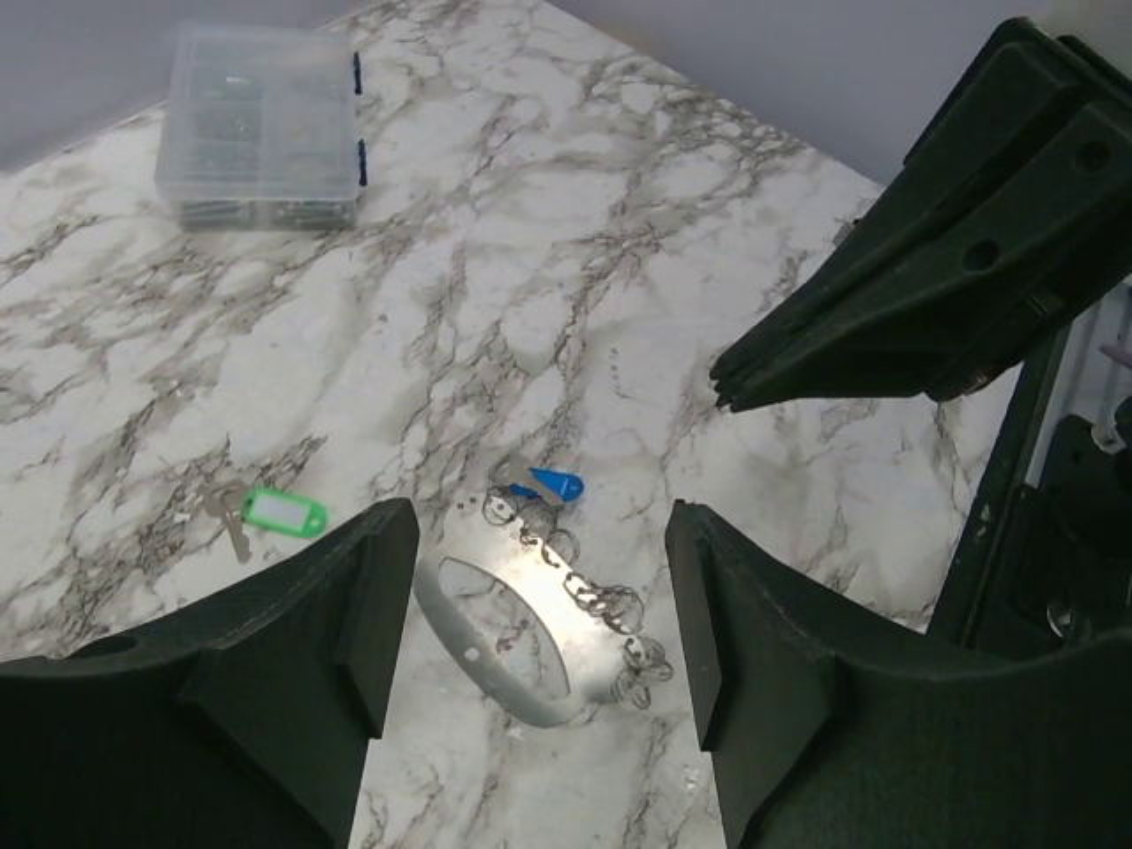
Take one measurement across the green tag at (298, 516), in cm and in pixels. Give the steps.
Actual size ~ 4.8 cm
Endpoints: (245, 502), (327, 524)
Apparent size = sqrt((327 - 245)**2 + (524 - 502)**2) = 85 px
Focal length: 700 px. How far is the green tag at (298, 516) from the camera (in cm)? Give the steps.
Distance = focal length * actual size / apparent size = 700 * 4.8 / 85 = 39.5 cm
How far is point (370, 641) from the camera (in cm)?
11.8
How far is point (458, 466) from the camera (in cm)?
44.0
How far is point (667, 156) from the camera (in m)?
0.649
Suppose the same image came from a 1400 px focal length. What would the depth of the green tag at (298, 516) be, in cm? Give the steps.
Distance = focal length * actual size / apparent size = 1400 * 4.8 / 85 = 79.1 cm
